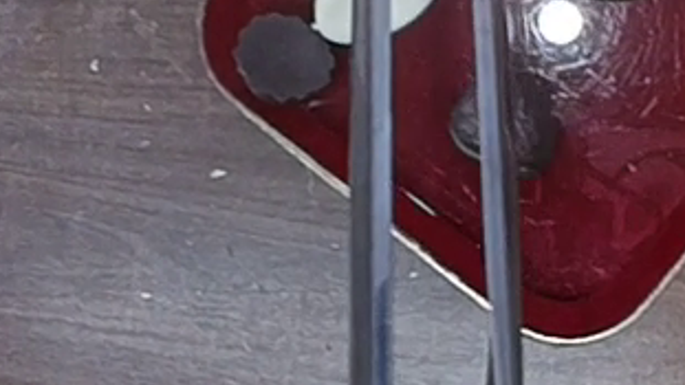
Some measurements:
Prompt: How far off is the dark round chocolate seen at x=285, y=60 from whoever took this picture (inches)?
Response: It's about 9 in away.

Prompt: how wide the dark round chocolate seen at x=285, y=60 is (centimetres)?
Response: Around 3 cm, I'd say.

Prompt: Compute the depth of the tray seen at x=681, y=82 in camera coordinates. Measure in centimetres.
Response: I'd say 22 cm.

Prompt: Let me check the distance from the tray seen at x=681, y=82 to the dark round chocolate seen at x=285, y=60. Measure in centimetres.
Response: Around 12 cm, point to point.

